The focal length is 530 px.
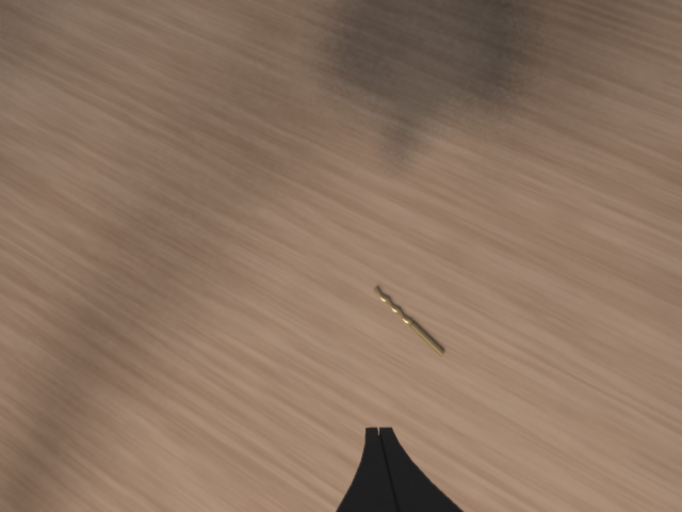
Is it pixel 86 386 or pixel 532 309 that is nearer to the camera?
pixel 532 309

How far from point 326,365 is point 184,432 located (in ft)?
0.331

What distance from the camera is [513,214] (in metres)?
0.343

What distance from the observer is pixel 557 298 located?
1.068ft

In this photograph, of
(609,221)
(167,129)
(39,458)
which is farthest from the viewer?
(167,129)

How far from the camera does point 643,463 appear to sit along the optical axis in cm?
29.6

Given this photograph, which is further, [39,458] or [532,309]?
[39,458]

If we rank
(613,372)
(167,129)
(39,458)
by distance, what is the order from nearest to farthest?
(613,372) < (39,458) < (167,129)

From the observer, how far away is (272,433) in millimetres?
333

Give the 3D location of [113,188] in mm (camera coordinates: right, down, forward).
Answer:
(-169, -50, 396)

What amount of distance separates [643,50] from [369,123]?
0.187 m

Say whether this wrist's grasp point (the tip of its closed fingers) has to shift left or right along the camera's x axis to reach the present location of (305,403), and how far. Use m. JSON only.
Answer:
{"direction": "left", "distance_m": 0.033}

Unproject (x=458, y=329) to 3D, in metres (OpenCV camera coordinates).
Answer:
(0.073, 0.045, 0.330)

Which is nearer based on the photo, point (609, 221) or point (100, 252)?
point (609, 221)

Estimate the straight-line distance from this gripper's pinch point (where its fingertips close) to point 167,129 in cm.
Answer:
31.8

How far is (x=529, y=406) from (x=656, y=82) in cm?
22.6

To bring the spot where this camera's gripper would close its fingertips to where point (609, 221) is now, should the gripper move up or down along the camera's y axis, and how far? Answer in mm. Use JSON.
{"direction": "up", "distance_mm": 74}

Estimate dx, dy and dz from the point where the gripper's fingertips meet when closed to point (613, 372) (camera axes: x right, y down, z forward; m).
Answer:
(0.147, 0.015, 0.152)

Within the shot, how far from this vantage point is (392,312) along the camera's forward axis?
0.340 metres

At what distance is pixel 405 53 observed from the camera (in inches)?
15.13

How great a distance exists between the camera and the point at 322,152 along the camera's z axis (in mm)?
376

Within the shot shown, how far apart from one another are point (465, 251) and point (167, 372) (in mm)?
210

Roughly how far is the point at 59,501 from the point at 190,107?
285mm

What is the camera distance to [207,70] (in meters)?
0.409

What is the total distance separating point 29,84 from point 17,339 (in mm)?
207

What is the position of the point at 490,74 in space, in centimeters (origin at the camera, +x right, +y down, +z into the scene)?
(10.3, -12.6, 36.9)

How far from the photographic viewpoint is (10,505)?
1.146 feet
